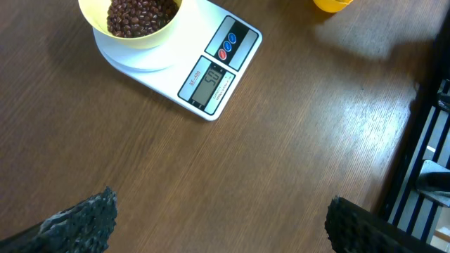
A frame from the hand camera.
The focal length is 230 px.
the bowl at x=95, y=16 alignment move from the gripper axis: 15cm left, 7cm up.
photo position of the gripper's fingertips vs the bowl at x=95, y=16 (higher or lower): Lower.
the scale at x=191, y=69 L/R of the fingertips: Left.
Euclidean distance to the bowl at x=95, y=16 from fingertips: 28cm.
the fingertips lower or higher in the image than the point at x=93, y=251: Higher.
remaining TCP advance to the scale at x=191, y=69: 24cm.
